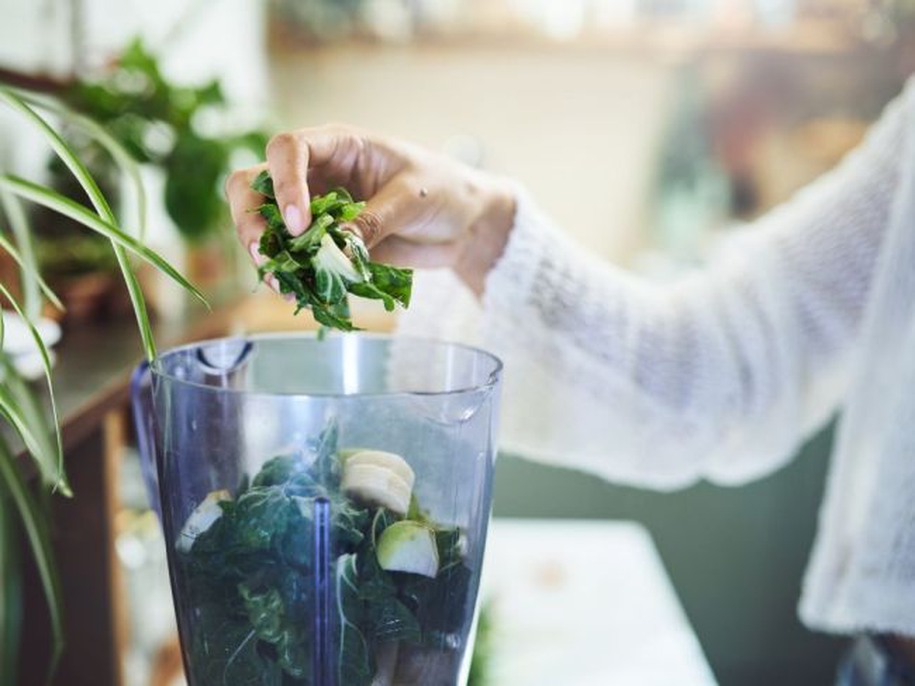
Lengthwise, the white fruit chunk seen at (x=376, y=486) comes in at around 2.9cm.
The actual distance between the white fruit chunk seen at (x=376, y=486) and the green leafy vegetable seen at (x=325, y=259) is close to 9.4cm.
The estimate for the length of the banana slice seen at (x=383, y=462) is 2.9cm.
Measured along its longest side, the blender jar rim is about 15.0cm.
